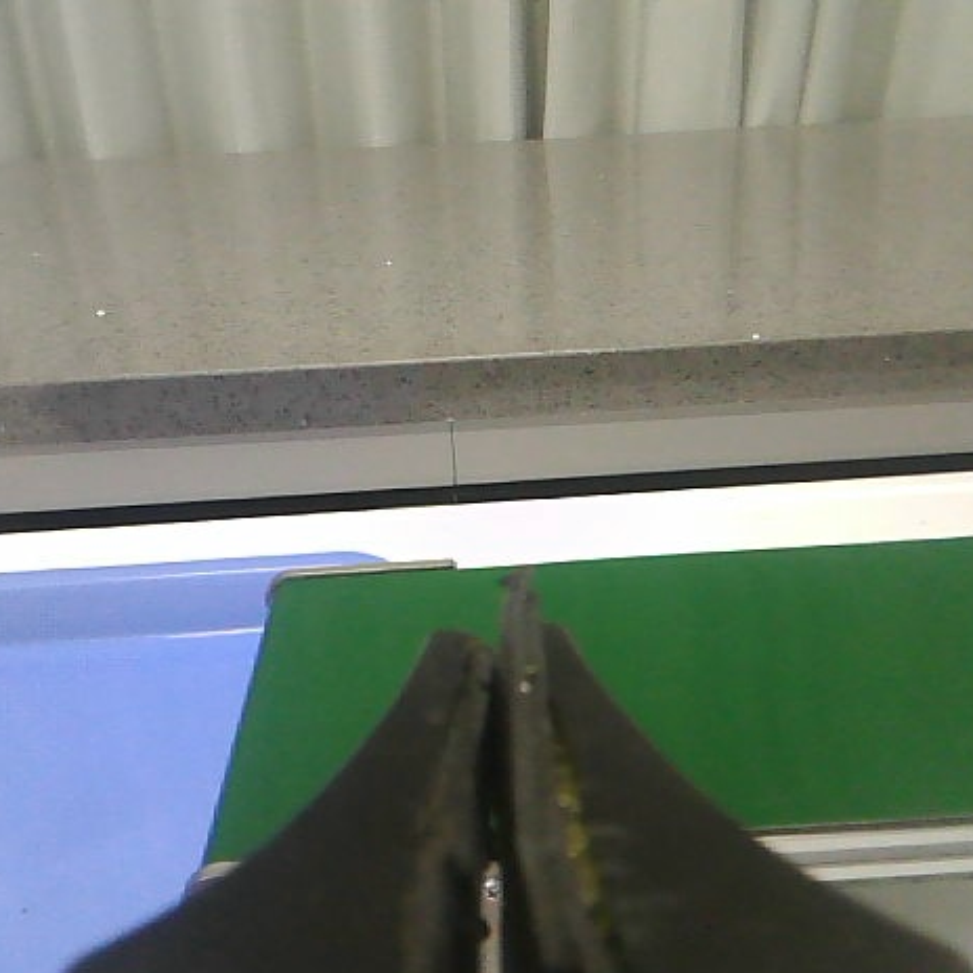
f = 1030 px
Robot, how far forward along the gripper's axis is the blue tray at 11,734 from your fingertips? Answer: That'd be 11.2 in.
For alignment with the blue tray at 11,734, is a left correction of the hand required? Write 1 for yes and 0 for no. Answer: 1
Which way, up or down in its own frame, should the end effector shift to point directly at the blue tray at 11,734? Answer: The gripper should go down.
